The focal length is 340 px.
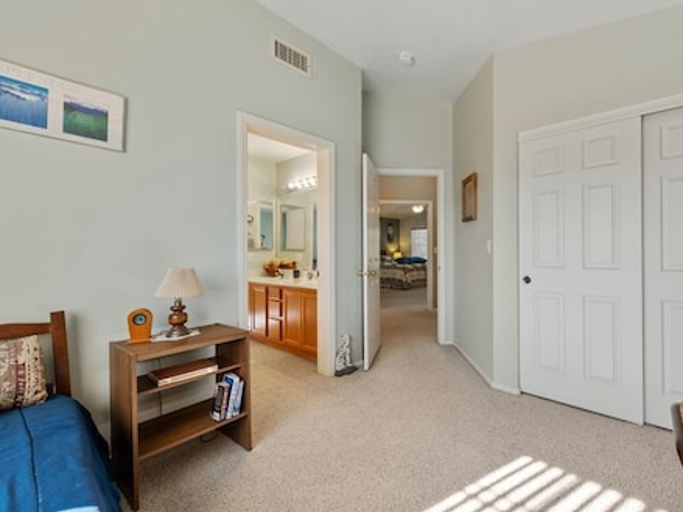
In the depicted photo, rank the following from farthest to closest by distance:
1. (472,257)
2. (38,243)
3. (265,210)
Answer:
(265,210), (472,257), (38,243)

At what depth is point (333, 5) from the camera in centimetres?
241

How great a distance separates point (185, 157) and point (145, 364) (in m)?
1.19

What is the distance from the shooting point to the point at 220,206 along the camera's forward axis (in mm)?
2321

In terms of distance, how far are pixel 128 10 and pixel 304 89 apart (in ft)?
3.71

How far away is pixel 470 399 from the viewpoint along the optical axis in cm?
248

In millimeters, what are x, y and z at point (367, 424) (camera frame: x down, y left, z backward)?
(1108, -207, -2247)

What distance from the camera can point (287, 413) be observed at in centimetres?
249

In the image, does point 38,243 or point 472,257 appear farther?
point 472,257

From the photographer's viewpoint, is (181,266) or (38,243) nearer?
(38,243)

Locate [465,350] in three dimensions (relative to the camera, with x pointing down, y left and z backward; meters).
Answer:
(1.01, -1.35, -3.43)

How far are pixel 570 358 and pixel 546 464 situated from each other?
0.89 m

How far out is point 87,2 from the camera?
1.89 meters

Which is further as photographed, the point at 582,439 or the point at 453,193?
the point at 453,193

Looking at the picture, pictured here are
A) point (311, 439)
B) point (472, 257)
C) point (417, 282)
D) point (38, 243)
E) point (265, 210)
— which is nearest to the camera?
point (38, 243)

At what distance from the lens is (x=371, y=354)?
129 inches

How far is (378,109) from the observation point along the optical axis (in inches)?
147

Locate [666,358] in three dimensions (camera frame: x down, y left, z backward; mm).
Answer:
(659, -2083, -1842)

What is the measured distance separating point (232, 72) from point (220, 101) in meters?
0.24

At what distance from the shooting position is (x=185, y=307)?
2213mm

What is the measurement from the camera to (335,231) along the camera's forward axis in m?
3.05

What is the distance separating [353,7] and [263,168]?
10.1 ft

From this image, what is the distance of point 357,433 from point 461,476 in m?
0.71
